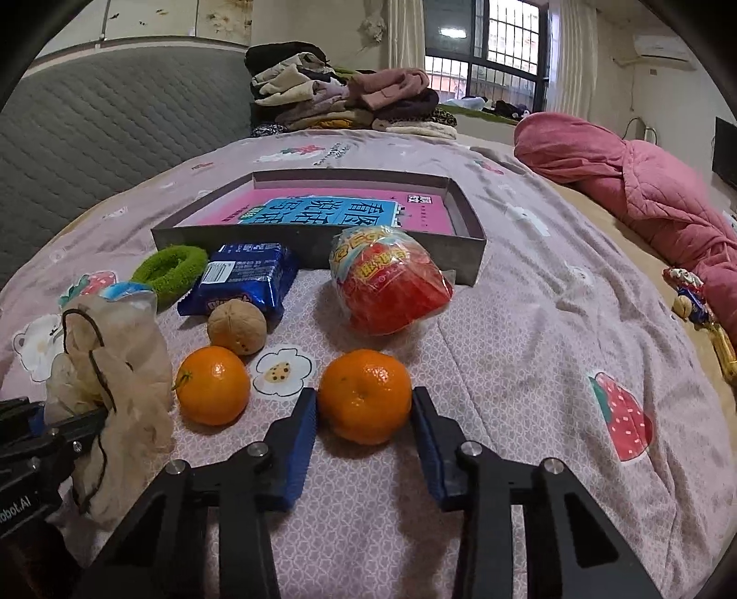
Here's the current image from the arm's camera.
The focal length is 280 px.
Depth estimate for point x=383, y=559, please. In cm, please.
Roughly 7.3 cm.

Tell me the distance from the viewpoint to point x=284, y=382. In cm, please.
Roughly 13.1 cm.

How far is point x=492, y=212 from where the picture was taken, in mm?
Roughly 322 mm.

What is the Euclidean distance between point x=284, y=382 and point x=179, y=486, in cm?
Roughly 7.9 cm.

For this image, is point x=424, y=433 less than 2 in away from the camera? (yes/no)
No.

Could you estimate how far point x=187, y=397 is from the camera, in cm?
Roughly 10.2 cm.

